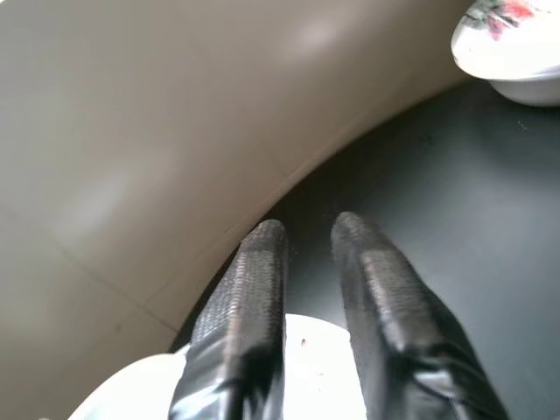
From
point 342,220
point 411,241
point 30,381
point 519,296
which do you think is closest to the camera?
point 342,220

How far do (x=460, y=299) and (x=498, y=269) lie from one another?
2.9cm

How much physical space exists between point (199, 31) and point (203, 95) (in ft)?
0.17

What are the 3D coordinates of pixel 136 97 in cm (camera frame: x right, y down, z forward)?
(-11.9, -8.9, 29.1)

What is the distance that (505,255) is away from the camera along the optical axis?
0.698ft

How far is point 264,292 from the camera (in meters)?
0.06

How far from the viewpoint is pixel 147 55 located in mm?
285

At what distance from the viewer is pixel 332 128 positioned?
0.39 m

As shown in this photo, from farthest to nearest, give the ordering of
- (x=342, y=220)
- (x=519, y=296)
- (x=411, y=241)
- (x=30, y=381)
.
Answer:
(x=30, y=381), (x=411, y=241), (x=519, y=296), (x=342, y=220)

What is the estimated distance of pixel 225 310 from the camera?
6.1 cm

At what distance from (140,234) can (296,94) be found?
20.4 cm

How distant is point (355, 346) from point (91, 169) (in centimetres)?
28.4

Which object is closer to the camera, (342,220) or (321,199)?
(342,220)

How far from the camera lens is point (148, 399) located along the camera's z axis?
21.5 cm

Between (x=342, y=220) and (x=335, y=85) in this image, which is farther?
(x=335, y=85)

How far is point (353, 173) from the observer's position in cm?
35.8

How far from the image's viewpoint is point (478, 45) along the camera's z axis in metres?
0.31

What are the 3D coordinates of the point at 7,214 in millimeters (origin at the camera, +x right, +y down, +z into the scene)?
(-211, 7, 274)

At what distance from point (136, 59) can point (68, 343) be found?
260 mm

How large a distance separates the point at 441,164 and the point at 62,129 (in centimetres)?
30.9

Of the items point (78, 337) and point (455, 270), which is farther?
point (78, 337)

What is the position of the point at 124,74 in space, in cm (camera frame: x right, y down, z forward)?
(-12.4, -10.5, 28.2)

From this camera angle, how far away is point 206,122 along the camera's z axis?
1.068 ft
